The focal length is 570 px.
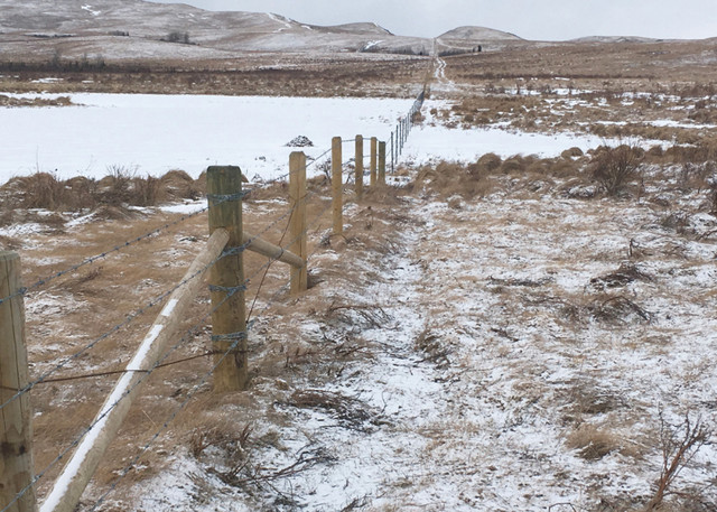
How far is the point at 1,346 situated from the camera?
1.55m

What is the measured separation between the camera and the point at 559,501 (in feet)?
8.39

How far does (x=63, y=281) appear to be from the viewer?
17.1ft

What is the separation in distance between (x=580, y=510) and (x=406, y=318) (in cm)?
252

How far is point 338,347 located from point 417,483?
4.70 feet

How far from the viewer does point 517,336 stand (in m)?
4.34

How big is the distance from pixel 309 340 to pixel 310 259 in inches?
76.4

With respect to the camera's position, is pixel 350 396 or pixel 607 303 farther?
pixel 607 303

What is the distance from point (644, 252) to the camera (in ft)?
19.9

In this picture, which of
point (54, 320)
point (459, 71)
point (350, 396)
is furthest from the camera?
point (459, 71)

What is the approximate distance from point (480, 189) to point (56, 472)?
8.00 meters

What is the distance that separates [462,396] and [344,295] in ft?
5.69

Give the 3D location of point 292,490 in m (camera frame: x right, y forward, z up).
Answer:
(-0.31, 2.73, -1.11)

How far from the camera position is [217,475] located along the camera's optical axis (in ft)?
8.87

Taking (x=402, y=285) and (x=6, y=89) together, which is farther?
(x=6, y=89)

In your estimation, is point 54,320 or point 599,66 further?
point 599,66

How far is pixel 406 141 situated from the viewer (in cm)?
1568

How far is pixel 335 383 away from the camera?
372 centimetres

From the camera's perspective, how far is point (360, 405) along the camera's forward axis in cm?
348

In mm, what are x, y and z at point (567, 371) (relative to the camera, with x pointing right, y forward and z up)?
(1354, 3725, -748)

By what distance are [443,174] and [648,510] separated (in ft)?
28.8

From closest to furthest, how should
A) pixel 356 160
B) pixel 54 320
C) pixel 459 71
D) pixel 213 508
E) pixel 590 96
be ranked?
pixel 213 508 → pixel 54 320 → pixel 356 160 → pixel 590 96 → pixel 459 71

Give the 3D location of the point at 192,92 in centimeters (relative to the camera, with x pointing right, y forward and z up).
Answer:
(-923, 3188, 907)
